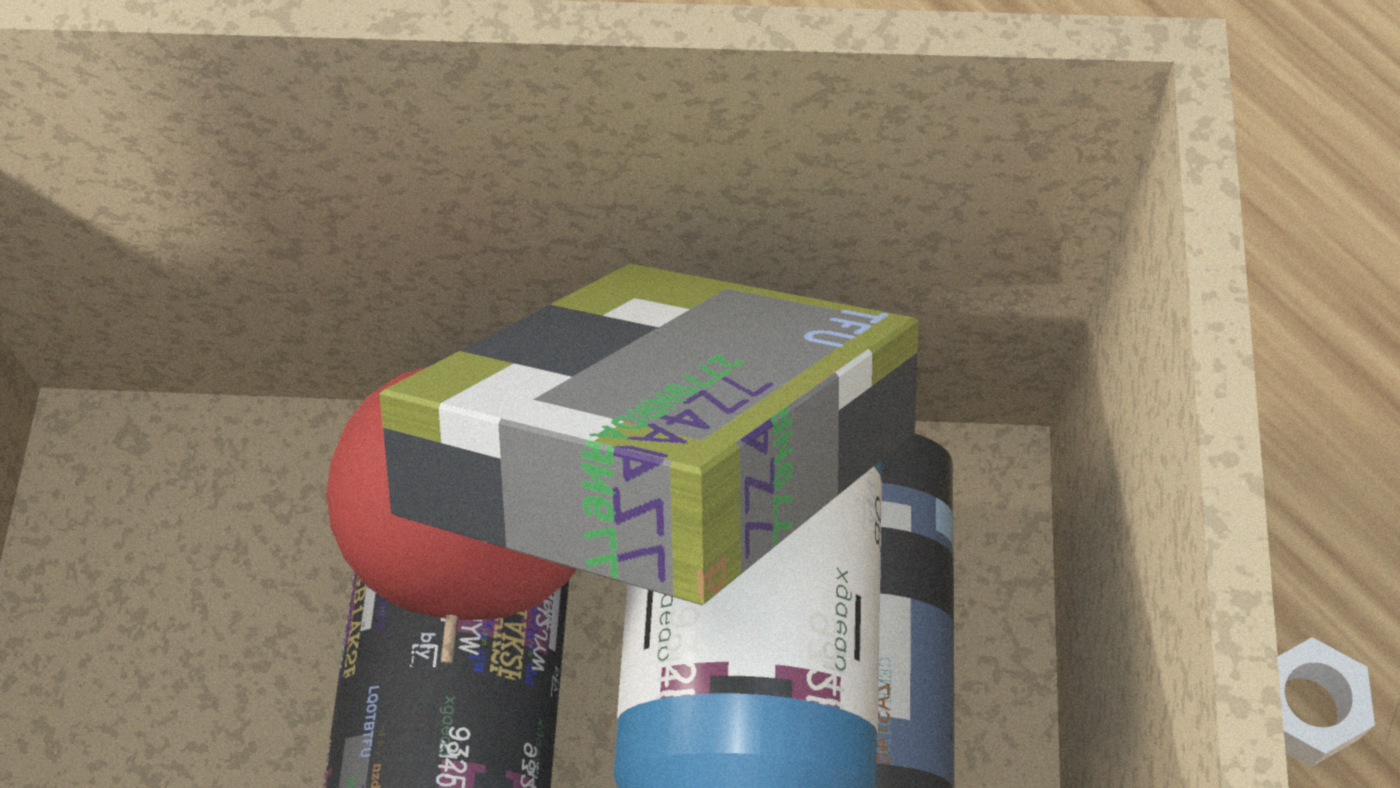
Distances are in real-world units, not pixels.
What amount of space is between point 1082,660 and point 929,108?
0.466 ft

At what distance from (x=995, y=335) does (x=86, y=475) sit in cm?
24.7

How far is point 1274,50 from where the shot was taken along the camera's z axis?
56.2cm

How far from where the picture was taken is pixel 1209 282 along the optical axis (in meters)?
0.336

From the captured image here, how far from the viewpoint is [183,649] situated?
48.7cm

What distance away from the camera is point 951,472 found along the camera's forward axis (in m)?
0.471

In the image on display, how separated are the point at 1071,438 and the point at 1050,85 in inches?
4.98

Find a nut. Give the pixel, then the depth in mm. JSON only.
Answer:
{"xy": [1342, 689], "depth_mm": 468}

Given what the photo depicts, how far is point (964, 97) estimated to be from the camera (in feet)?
1.218

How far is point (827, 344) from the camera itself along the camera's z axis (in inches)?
14.36

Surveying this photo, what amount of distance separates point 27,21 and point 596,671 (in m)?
0.212

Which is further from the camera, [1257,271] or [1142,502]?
[1257,271]

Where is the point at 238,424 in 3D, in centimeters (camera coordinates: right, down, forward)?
(-12.7, 0.8, 51.4)

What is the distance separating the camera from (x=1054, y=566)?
489 millimetres

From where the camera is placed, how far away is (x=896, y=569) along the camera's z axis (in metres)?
0.443

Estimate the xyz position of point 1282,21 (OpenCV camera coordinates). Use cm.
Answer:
(17.7, -11.3, 56.7)

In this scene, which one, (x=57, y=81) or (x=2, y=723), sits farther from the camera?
(x=2, y=723)

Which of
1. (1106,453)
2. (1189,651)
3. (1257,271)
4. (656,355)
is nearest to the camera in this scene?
(1189,651)
